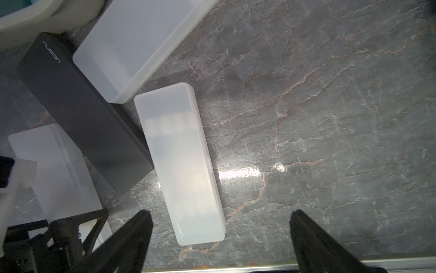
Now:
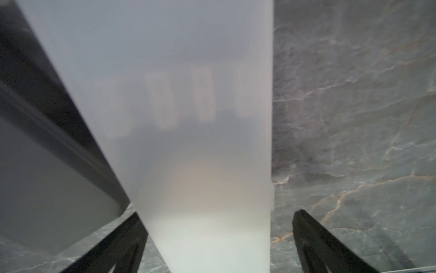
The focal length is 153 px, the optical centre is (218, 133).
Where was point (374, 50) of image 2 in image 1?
[245, 103]
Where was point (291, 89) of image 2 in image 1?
[217, 120]
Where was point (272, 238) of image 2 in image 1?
[231, 209]
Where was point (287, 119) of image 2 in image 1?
[219, 132]
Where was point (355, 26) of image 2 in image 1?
[234, 96]
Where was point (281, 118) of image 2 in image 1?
[216, 132]
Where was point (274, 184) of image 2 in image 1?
[222, 167]
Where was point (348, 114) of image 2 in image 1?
[246, 128]
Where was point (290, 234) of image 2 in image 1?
[242, 207]
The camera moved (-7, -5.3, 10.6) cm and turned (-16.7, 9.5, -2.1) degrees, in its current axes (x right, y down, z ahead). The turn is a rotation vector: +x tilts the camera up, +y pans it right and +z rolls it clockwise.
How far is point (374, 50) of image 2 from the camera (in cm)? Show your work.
Same point in image 1: (245, 103)
Lens distortion: small, but non-square pixels can throw off triangulation
Depth by eye ~ 7.4 cm
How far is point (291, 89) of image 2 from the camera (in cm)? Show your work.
Same point in image 1: (217, 120)
Lens distortion: small
Without the rotation = (217, 120) rotated by (16.7, -9.5, 2.1) degrees = (192, 71)
Shift in x = 192 - 291 = -99 px
Pixels from centre = 192 - 218 = -26 px
Depth = (focal length * move right - pixels from centre * move ahead) / shift = (153 * (-7) - (-26) * 10.6) / (-99) = (-1071 - (-275.6)) / (-99) = -795.4 / (-99) = 8.0 cm
